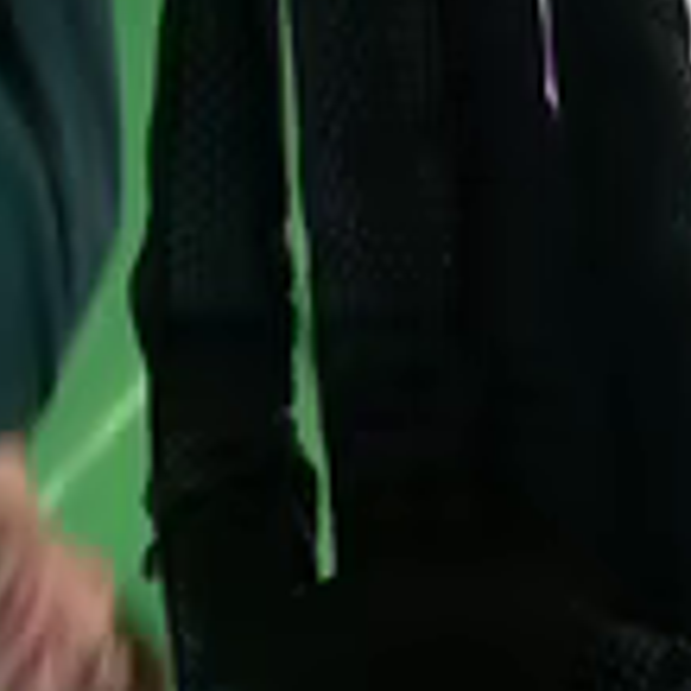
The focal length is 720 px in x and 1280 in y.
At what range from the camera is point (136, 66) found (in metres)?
1.201

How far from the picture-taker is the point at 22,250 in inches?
30.99

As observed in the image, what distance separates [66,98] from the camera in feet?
2.648

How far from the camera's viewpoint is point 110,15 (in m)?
0.847

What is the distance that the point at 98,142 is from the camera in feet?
2.749

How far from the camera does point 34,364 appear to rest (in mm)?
826

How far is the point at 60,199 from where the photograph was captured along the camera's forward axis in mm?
811
